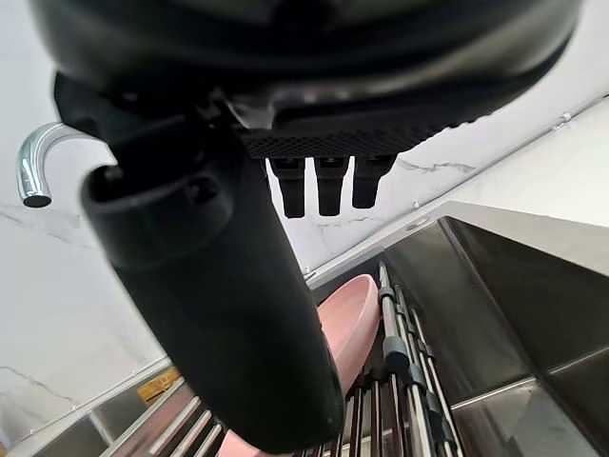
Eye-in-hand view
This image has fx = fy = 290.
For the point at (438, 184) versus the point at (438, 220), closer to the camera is the point at (438, 220).
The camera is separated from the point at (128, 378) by 61.9 cm.
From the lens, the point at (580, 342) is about 13.4 cm away.
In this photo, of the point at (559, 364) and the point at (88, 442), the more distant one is the point at (88, 442).
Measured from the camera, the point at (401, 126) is 6.3 cm away.
